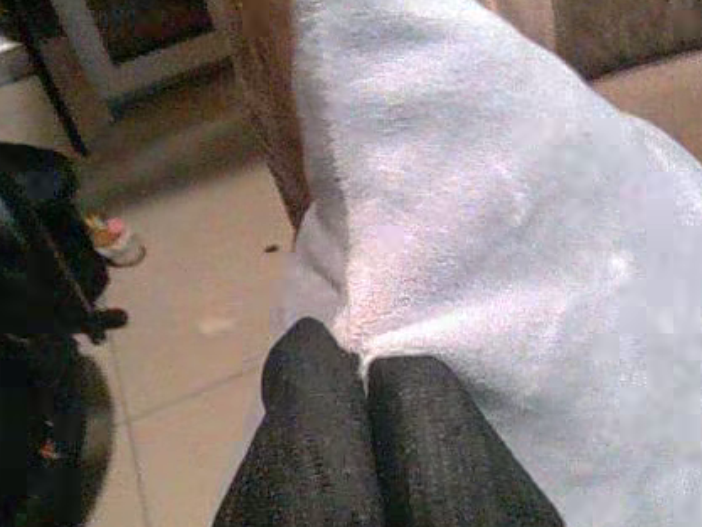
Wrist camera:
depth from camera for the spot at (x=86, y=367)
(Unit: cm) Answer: 102.1 centimetres.
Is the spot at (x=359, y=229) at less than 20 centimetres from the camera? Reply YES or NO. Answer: YES.
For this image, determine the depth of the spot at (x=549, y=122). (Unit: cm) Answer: 11.9 centimetres.
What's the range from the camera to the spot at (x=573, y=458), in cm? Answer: 11.1 centimetres.
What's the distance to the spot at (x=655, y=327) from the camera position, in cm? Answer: 13.1 centimetres.
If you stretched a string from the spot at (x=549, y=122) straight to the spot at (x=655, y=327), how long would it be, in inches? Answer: 1.7 inches.
